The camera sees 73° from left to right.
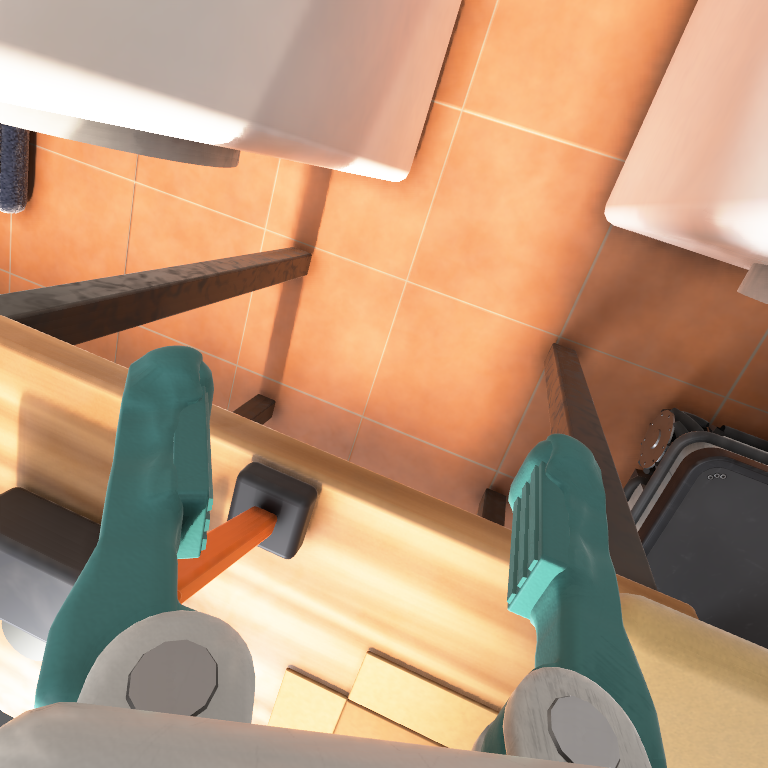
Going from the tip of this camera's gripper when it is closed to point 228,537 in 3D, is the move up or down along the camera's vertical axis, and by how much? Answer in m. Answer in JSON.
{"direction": "down", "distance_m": 0.067}

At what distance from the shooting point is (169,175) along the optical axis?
1.04m

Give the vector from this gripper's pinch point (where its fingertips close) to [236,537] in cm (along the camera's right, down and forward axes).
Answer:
(-7.3, 6.8, 14.3)

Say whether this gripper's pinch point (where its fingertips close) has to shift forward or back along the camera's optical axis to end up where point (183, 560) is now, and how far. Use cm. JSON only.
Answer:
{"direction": "forward", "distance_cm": 10.1}

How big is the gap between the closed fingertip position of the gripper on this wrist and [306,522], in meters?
0.22

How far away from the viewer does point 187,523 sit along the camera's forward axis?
0.08 meters

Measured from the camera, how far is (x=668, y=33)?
30.27 inches

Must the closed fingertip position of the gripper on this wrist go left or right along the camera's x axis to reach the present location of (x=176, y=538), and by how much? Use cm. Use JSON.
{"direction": "left", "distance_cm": 2.9}

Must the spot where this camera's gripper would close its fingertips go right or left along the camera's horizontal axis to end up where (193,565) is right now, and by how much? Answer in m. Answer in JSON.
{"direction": "left", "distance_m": 0.079}

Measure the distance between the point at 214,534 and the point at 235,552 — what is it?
1.4 centimetres

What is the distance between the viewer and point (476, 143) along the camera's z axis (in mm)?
880

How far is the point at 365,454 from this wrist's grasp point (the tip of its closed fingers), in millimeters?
1011

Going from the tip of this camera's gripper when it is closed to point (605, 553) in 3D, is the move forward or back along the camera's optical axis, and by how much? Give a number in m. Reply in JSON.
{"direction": "back", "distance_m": 0.023}

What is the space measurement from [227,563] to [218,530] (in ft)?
0.07

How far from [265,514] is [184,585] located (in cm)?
10.3

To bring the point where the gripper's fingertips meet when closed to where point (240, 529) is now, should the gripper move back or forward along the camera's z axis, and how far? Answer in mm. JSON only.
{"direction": "forward", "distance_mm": 154}

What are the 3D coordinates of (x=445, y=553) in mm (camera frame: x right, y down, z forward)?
(38, 105, 322)

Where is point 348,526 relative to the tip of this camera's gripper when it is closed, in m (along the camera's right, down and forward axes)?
(-0.020, 0.081, 0.211)

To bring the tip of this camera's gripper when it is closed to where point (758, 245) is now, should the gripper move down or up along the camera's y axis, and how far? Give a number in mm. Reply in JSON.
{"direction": "up", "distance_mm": 90}

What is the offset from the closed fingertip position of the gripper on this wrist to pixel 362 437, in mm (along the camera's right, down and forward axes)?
(-43, 104, 989)
